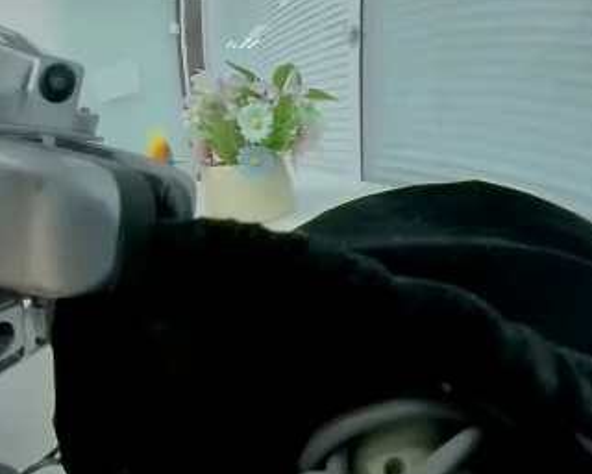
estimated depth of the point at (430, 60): 384 mm
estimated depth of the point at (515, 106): 286 mm
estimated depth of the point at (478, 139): 345 mm
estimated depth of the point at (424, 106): 413 mm
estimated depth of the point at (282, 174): 380 mm
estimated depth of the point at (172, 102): 2017 mm
